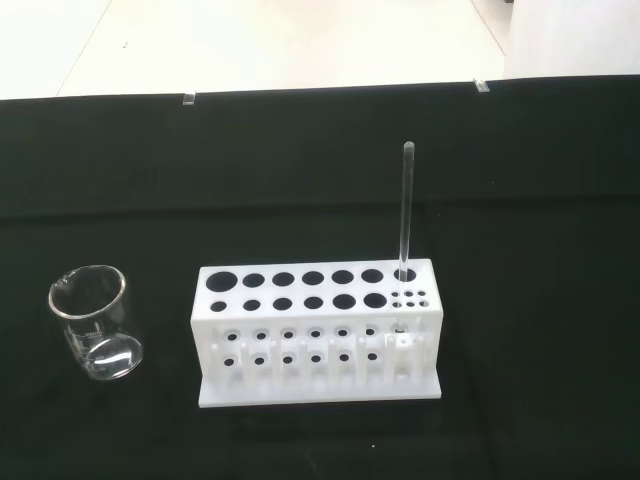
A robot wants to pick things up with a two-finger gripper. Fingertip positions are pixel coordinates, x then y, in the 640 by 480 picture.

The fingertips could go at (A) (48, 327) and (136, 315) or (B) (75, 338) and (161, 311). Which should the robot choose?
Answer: A

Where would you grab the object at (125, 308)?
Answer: [[46, 327], [141, 292]]

